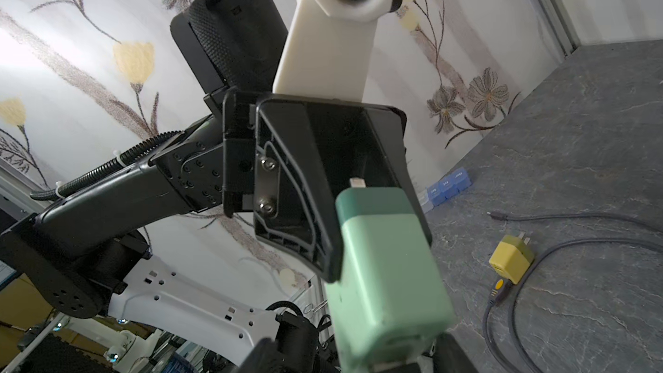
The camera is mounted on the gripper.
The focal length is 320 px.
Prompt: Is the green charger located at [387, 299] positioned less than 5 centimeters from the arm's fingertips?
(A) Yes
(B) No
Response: (A)

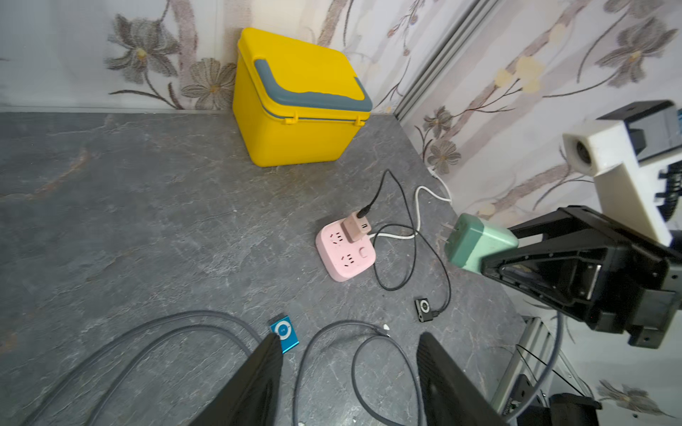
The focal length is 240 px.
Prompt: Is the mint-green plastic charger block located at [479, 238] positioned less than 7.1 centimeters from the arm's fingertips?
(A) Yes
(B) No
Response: (B)

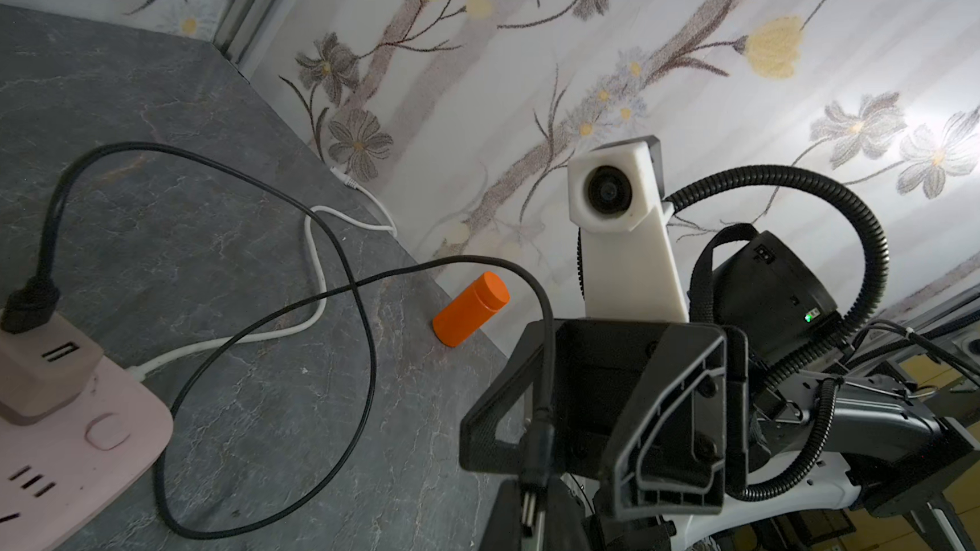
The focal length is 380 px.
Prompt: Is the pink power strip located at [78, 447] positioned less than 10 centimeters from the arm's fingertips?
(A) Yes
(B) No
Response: (B)

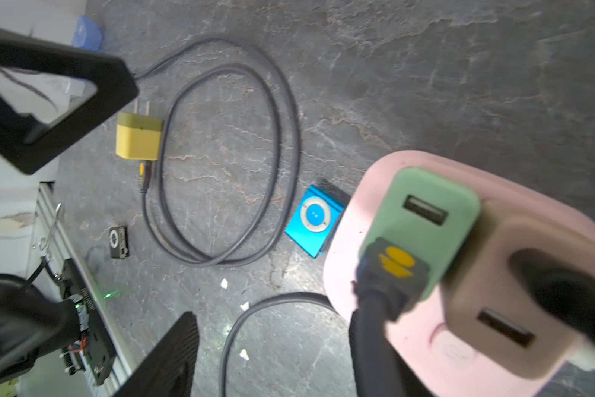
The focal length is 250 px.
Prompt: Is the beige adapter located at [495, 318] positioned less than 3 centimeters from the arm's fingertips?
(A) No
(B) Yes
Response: (A)

